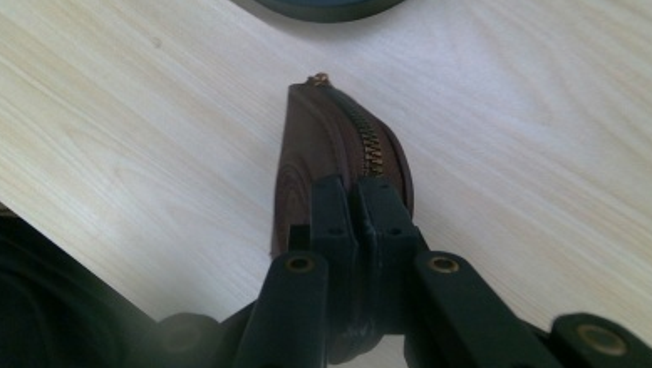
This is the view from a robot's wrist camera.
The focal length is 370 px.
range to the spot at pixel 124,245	23 centimeters.
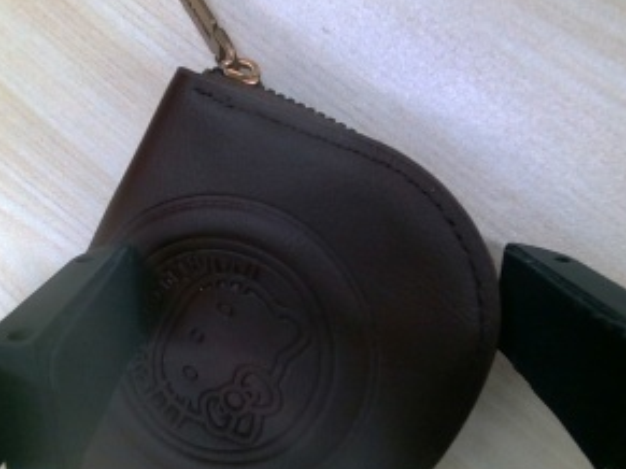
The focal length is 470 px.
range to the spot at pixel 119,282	8 centimeters.
